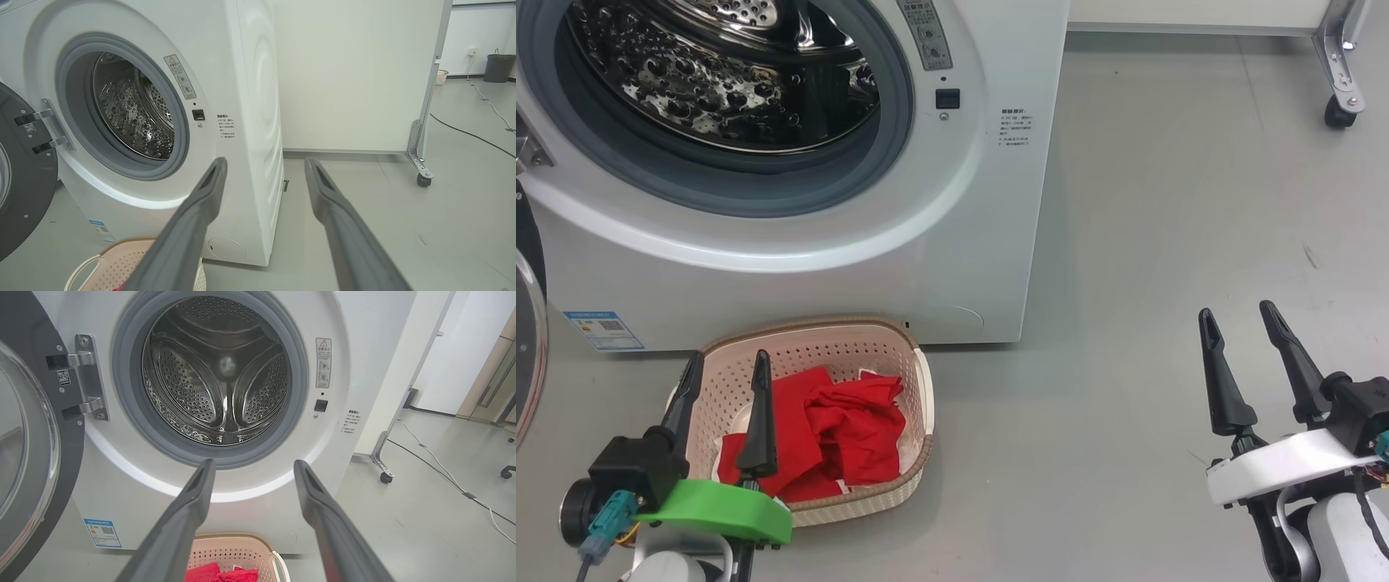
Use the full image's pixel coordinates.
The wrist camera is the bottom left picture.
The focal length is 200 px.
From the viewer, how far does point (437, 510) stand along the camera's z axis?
904 millimetres

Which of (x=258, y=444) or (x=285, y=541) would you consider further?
(x=285, y=541)

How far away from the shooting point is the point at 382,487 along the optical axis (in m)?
1.004

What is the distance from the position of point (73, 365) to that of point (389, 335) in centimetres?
48.3

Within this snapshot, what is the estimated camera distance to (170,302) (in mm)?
302

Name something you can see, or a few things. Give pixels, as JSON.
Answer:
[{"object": "cable", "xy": [440, 464]}]

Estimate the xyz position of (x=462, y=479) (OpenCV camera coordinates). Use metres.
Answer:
(1.344, 0.201, 1.229)

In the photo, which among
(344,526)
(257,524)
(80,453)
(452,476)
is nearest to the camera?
(344,526)

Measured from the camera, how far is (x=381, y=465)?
1.066 meters

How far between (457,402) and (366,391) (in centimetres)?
380.5

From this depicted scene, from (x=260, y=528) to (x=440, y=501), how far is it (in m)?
1.037

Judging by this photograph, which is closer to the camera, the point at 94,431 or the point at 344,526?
the point at 344,526

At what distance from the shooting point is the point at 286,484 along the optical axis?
0.433 meters

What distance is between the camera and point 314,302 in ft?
0.911

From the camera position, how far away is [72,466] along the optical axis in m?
0.296

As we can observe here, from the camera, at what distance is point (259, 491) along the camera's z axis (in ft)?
1.430

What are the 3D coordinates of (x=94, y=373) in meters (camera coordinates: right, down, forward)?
(-0.267, -0.123, 0.311)

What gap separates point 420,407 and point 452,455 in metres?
1.745
